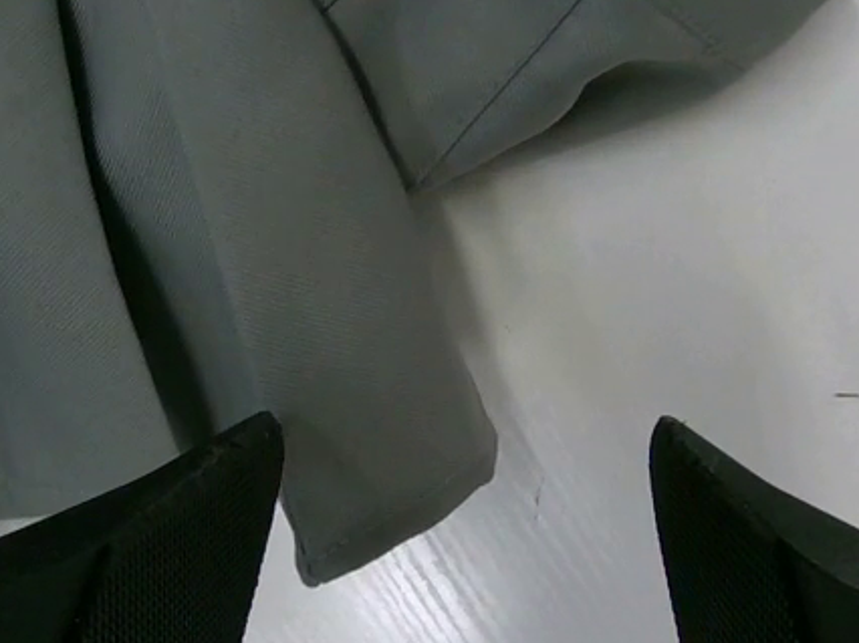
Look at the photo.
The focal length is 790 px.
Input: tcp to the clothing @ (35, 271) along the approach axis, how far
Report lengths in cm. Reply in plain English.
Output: The approach depth from the fingertips to the clothing @ (35, 271) is about 4.6 centimeters.
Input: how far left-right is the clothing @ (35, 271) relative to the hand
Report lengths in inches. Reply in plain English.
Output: The lateral move that lines the hand up with the clothing @ (35, 271) is 4.0 inches left.
